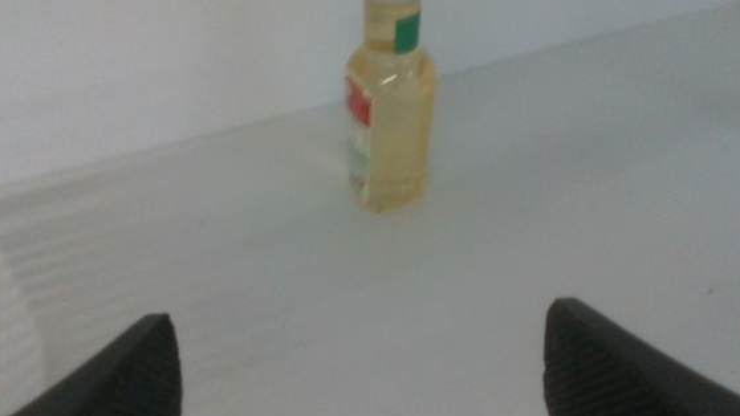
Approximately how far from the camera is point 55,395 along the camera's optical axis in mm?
85

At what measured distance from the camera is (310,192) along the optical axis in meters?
0.571

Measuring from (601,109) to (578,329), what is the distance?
2.048 feet

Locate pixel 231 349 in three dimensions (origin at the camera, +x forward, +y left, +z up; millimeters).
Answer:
(438, 101, -103)

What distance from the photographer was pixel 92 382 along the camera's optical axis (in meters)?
0.088

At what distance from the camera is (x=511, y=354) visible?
17.15 inches

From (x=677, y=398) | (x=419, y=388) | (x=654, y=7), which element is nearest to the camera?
(x=677, y=398)

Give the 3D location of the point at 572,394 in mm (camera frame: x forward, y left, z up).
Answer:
(109, -36, -33)

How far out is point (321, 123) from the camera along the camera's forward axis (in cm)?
63.5

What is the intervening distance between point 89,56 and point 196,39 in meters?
0.090

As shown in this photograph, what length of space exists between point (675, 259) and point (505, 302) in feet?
0.499

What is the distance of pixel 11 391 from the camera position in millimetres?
344

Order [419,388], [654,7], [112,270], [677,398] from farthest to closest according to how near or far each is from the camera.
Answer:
[654,7] > [112,270] > [419,388] > [677,398]

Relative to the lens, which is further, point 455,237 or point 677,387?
point 455,237

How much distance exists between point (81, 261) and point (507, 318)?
13.80 inches

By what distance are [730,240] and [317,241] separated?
349 mm

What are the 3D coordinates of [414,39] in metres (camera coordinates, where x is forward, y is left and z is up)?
(0.430, -0.032, 0.121)

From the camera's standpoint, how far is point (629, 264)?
504 mm

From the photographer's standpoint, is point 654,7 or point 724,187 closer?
point 724,187

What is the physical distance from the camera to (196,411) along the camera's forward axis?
0.402 meters

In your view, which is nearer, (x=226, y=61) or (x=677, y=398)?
(x=677, y=398)

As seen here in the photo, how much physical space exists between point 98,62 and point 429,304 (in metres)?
0.340

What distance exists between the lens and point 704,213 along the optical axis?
54.8 centimetres
